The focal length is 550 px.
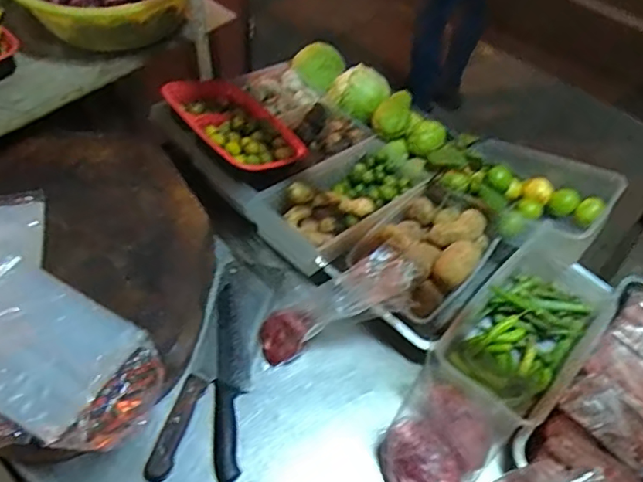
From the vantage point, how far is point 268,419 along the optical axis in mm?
725

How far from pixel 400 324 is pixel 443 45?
1.45 meters

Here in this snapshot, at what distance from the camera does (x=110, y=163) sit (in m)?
0.83

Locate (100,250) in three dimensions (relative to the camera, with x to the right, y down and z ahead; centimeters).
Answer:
(-29.7, 1.3, 75.3)

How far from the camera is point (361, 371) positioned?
2.514 feet

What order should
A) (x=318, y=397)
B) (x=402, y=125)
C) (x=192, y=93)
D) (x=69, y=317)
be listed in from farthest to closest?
(x=402, y=125)
(x=192, y=93)
(x=318, y=397)
(x=69, y=317)

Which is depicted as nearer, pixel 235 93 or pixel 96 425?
pixel 96 425

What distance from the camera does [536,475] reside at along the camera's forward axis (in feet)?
2.05

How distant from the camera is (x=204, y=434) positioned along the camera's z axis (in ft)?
2.31

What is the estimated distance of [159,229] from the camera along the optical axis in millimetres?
766

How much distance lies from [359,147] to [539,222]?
1.025ft

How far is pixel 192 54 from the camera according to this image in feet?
3.27

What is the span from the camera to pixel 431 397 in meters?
0.69

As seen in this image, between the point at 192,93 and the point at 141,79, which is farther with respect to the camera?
the point at 141,79

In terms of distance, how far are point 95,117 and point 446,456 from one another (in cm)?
68.9

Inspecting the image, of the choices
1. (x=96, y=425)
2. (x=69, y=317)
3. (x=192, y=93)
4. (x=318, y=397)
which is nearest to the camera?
(x=96, y=425)

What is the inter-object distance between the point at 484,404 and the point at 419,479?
0.12 m

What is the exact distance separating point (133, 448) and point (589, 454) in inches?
21.84

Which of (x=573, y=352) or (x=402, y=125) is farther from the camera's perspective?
(x=402, y=125)

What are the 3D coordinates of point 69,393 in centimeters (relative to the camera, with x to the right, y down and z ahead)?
(-27.8, 16.8, 62.0)

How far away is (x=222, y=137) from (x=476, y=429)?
0.51 m

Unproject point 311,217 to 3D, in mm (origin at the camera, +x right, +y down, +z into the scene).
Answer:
(-15, -35, 814)

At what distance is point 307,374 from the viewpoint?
30.00 inches
